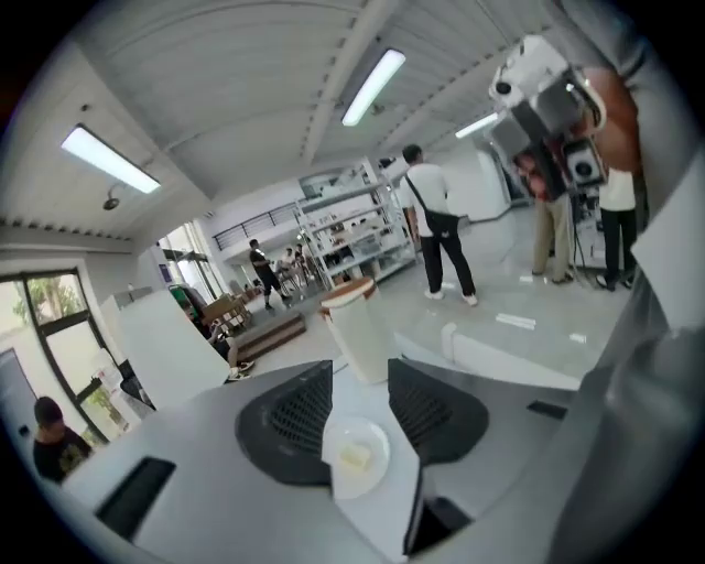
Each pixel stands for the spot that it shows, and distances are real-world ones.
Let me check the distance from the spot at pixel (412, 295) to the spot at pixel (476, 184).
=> Approx. 5.00 m.
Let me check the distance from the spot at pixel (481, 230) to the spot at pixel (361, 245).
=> Approx. 3.72 m.
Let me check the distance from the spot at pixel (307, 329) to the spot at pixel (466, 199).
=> Approx. 6.38 m.
